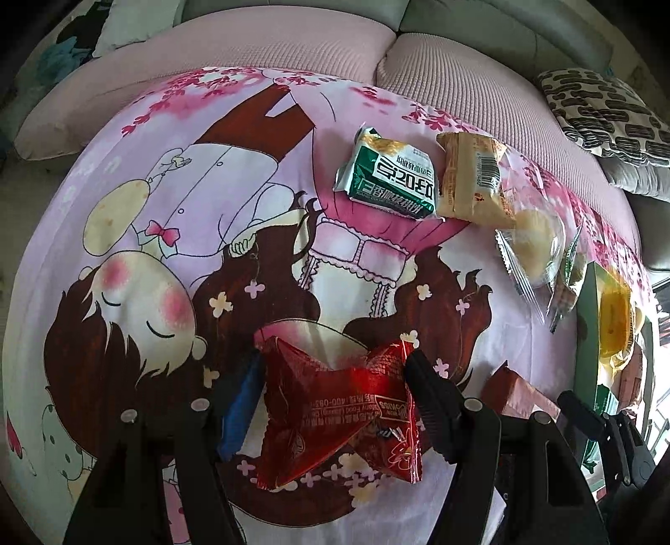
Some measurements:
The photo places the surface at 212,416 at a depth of 6.9 centimetres.
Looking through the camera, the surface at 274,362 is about 11.3 centimetres away.
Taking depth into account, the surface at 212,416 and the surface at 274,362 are 4.6 centimetres apart.
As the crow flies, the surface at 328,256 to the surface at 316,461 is 10.9 centimetres.
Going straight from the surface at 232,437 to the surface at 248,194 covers 13.6 centimetres.
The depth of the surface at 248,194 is 15.0 centimetres.
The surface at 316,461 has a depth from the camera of 8.5 centimetres.
